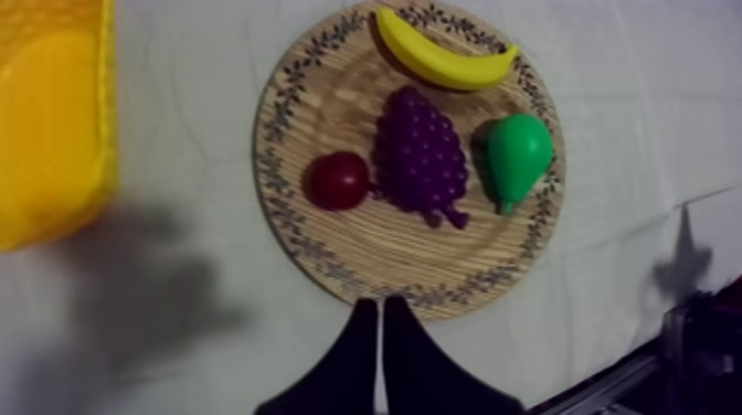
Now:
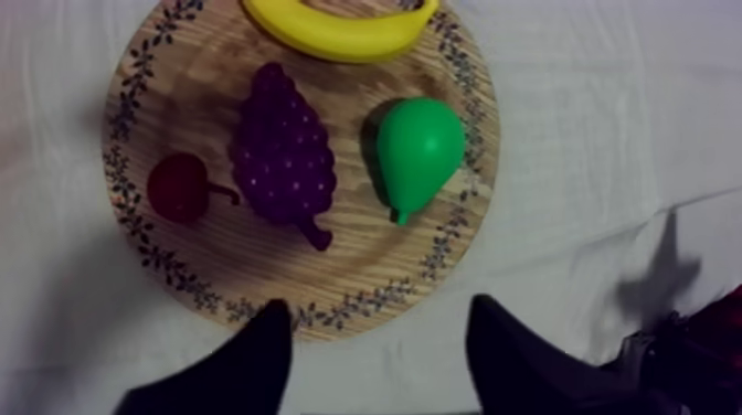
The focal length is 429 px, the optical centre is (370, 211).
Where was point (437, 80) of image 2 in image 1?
[519, 105]
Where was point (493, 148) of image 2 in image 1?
[561, 156]
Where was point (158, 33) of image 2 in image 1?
[308, 57]
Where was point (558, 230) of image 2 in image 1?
[607, 221]
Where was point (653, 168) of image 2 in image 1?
[666, 172]
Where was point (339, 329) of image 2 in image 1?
[464, 304]
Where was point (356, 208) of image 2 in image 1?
[470, 203]
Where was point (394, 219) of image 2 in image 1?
[498, 211]
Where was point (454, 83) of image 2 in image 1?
[530, 108]
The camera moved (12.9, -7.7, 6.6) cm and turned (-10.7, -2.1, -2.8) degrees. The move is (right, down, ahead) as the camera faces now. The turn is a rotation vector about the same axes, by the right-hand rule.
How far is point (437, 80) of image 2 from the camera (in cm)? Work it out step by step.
In image 1: (519, 105)
Lens distortion: too large to triangulate
Depth by eye ≈ 33.7 cm
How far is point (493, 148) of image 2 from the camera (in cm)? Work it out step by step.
In image 1: (561, 156)
Lens distortion: too large to triangulate
Depth by eye ≈ 35.1 cm
